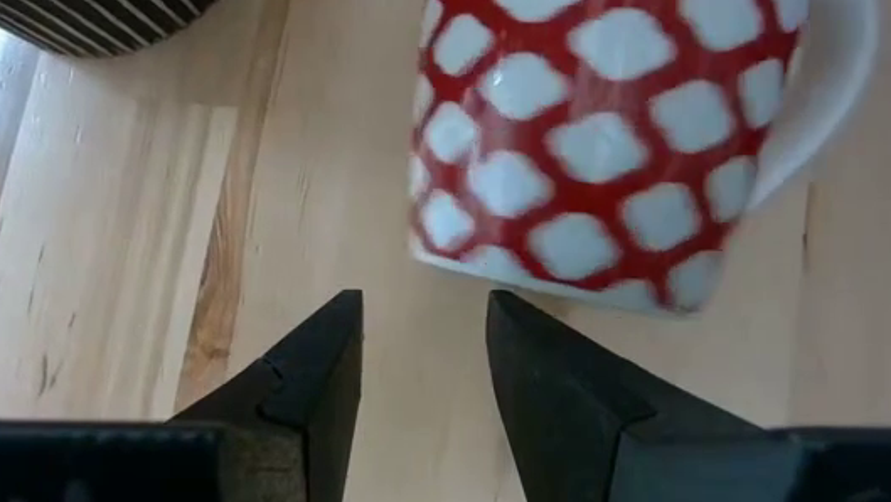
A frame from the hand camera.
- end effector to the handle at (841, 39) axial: 65 millimeters
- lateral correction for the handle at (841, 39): 119 millimeters right
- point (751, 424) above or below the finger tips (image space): below
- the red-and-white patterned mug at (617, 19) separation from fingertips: 64 millimeters
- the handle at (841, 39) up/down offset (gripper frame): 51 millimeters up
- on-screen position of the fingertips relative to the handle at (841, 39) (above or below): below
